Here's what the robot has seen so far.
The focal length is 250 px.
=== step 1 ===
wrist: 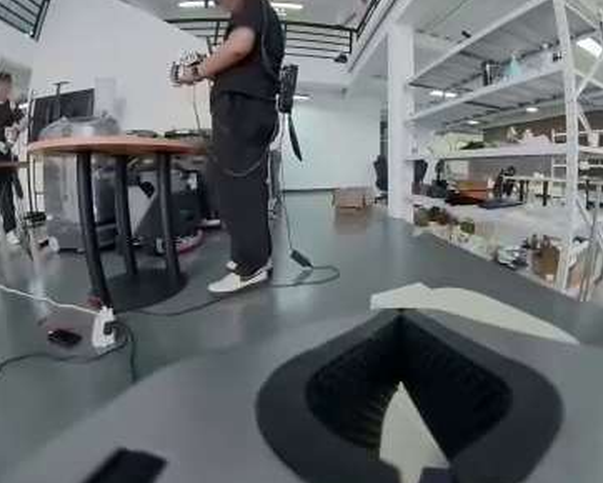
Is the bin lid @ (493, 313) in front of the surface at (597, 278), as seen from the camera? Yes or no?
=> Yes.
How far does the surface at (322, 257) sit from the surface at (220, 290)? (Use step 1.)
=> About 0.7 m apart.
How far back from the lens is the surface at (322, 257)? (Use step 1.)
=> Approximately 1.8 m.
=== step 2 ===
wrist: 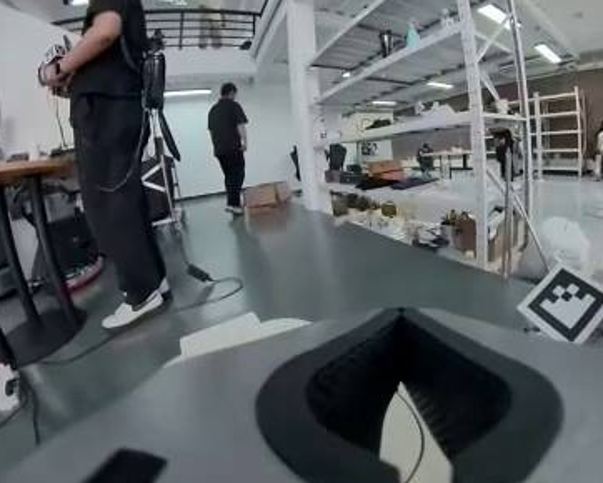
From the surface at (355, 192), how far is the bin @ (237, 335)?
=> About 1.8 m, straight-line.
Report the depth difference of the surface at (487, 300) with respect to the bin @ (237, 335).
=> I'd say 0.5 m.
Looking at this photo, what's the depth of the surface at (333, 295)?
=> 1.1 m.
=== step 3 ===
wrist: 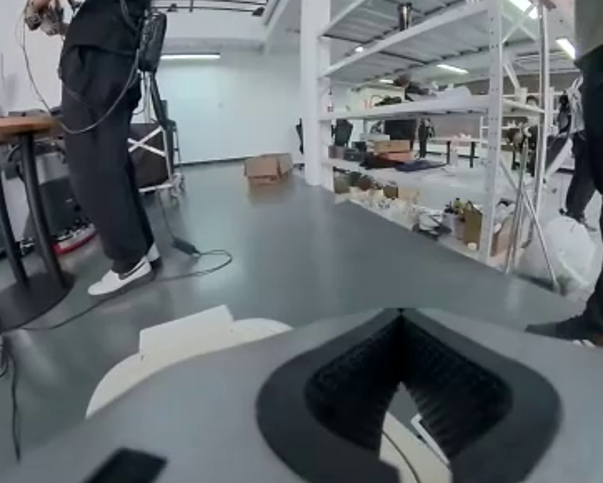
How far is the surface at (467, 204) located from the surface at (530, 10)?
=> ~1.2 m
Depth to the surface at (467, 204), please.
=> Approximately 1.3 m.
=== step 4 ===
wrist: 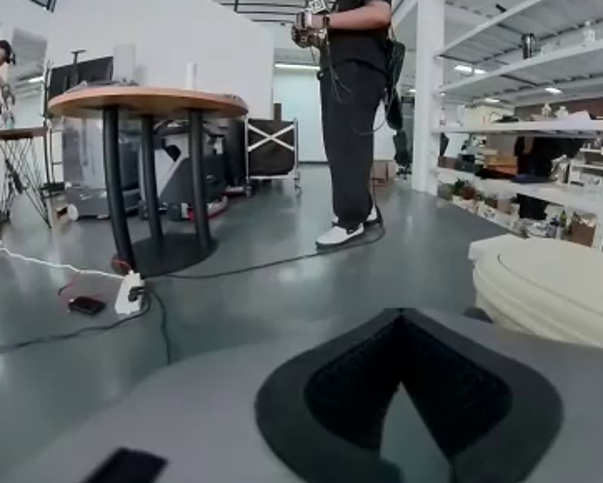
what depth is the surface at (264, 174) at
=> Roughly 2.6 m from the viewpoint.
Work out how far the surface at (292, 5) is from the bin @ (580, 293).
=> Roughly 5.9 m.
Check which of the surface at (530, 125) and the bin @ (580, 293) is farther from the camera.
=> The surface at (530, 125) sits farther back.
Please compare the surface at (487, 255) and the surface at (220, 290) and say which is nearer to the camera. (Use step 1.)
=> The surface at (220, 290) is closer.
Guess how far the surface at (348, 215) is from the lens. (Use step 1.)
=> 3.1 m, roughly.
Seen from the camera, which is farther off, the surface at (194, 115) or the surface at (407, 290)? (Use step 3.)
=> Probably the surface at (194, 115).
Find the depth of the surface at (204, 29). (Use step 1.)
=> About 4.4 m.
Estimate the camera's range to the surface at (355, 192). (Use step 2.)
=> It's about 2.0 m away.
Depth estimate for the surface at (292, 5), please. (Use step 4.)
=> Roughly 3.8 m.
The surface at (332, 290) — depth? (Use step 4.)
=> Roughly 1.0 m from the viewpoint.
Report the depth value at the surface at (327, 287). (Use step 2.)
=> Estimated at 1.2 m.
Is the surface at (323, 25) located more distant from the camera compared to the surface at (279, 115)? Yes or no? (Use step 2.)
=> No.
